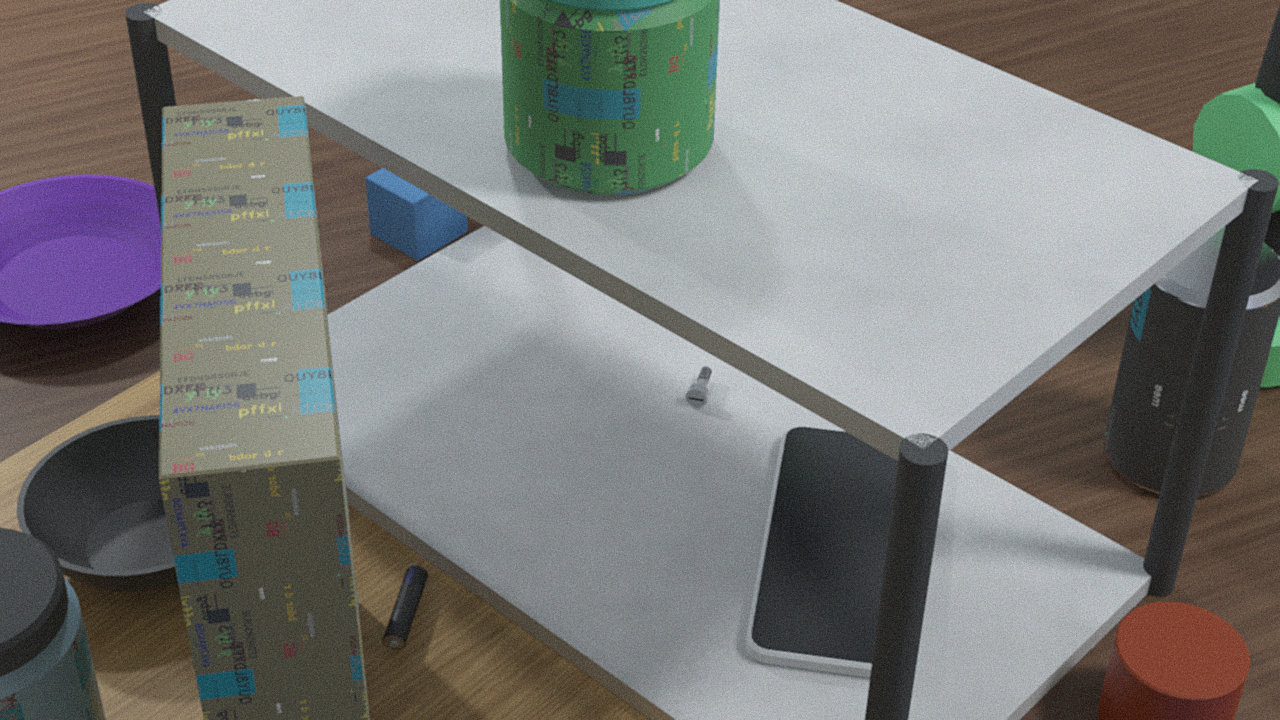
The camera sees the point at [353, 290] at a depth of 1.080m.
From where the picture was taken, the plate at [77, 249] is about 1.099m away.
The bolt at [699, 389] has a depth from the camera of 0.981m.
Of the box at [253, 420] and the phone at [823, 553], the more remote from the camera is the phone.
